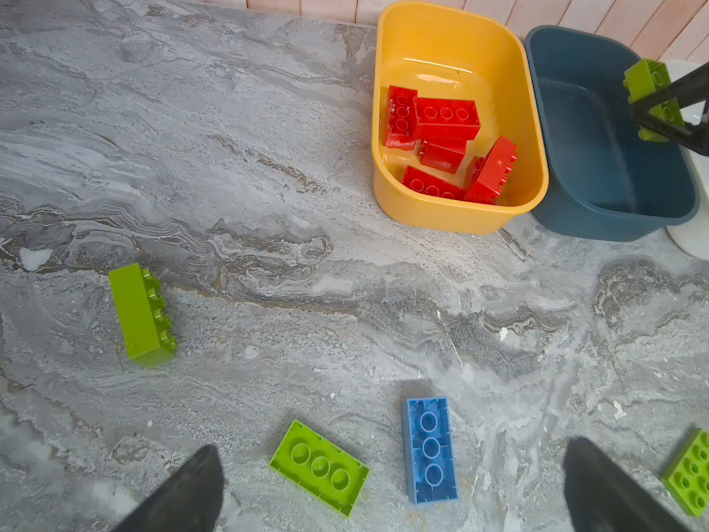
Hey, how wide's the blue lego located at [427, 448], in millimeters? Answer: 33
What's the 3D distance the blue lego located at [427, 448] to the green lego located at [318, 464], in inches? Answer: 3.1
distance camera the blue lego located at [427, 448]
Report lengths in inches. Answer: 10.7
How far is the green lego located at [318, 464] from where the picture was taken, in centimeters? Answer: 26.0
